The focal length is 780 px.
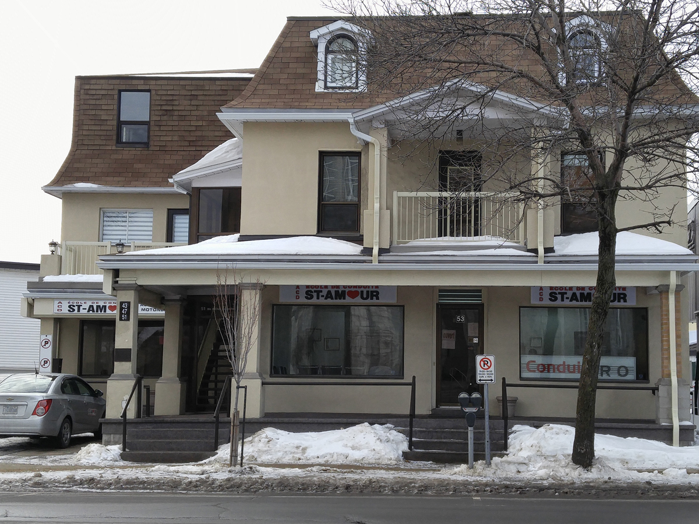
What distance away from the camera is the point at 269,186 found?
54.4ft

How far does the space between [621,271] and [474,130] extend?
162 inches

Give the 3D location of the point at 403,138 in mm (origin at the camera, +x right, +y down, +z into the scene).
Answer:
(1066, -2412, 15258)

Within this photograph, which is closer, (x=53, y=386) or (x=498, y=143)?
(x=498, y=143)

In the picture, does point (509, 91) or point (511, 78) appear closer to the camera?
point (511, 78)

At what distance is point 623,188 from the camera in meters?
11.5

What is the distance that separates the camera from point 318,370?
16609 millimetres

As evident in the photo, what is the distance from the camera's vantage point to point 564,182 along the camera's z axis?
1459 cm

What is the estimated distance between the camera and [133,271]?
15.0 m

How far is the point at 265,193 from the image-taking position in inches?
651

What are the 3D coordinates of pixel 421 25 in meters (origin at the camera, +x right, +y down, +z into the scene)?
(1.17, -3.84, 12.63)

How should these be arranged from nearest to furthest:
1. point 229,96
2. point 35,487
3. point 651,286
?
point 35,487 < point 651,286 < point 229,96

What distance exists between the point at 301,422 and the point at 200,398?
496cm

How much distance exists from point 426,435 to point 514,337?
3.23m

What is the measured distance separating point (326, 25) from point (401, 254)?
598cm

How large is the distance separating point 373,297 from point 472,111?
4417mm

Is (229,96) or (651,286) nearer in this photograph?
(651,286)

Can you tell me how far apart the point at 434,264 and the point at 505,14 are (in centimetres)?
453

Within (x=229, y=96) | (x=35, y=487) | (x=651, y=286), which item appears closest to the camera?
(x=35, y=487)

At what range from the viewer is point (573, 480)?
11.2 metres

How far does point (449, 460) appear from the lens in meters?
13.3

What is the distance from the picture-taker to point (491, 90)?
1264 centimetres

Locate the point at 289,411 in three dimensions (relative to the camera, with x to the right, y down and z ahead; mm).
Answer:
(-1263, 3143, 16328)
